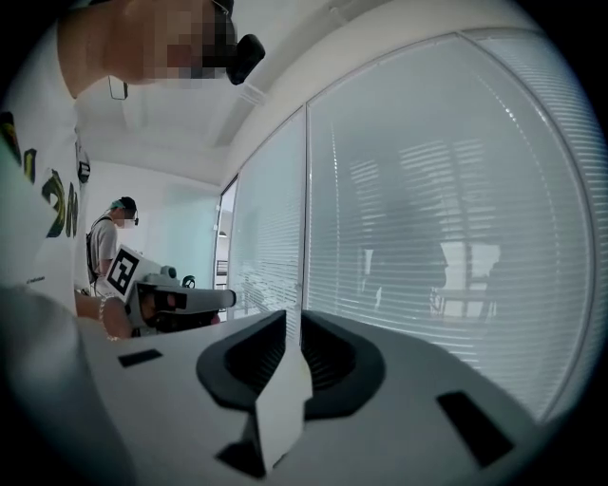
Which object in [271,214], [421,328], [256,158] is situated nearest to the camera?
[421,328]

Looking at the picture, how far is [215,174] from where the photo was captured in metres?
2.154

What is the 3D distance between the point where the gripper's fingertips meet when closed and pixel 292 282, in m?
0.661

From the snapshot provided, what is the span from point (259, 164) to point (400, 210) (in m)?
1.227

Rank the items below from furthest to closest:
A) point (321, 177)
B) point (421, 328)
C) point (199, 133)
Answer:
point (199, 133) → point (321, 177) → point (421, 328)

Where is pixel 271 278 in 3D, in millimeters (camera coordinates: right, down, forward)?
(-211, 240, 883)

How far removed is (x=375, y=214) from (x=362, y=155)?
0.898ft

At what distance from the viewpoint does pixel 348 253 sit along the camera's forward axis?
552 millimetres

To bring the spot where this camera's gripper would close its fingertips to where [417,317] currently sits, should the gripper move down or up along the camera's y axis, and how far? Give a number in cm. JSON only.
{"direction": "down", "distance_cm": 18.5}

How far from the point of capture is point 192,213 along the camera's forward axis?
2005 mm

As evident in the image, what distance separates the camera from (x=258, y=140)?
1.297m

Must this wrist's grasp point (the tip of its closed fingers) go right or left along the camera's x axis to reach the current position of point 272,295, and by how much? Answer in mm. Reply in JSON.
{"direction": "left", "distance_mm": 196}

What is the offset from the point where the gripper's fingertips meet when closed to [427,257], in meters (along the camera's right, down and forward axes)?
(0.376, -0.003, 0.244)

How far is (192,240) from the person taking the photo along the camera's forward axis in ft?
6.554

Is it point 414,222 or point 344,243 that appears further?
point 344,243

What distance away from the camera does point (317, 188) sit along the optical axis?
70.3 centimetres

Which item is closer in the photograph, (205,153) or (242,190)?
(242,190)

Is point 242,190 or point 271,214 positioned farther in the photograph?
point 242,190

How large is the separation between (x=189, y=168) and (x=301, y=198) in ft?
8.038

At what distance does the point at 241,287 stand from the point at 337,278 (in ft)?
3.159

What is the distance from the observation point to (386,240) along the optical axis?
450mm

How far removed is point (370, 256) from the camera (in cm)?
48.4

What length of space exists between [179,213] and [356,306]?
8.898 ft

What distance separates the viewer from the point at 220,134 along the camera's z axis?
6.095ft

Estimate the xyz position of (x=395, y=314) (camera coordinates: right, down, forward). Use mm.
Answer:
(301, 244, 397)

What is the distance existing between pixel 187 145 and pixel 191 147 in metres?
0.077

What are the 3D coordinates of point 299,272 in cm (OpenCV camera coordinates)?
(-2.4, 16.1, 71.2)
